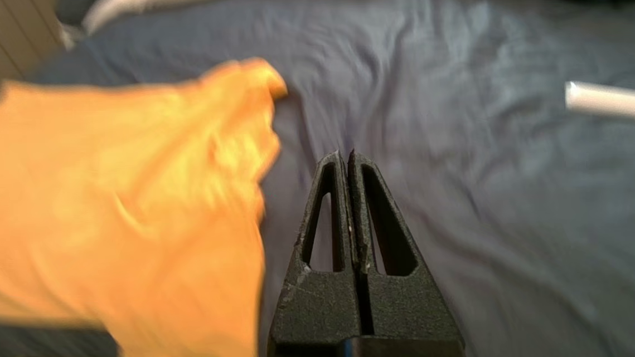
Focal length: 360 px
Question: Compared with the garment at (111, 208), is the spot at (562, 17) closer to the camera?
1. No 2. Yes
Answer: 1.

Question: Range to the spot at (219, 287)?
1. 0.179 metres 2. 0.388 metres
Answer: 2.

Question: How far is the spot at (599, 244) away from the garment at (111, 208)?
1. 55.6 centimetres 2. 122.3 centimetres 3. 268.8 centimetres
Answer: 1.

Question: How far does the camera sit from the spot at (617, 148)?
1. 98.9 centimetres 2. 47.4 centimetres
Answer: 2.

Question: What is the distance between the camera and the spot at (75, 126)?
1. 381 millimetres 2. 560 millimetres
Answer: 2.

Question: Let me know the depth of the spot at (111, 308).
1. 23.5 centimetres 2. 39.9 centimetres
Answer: 2.

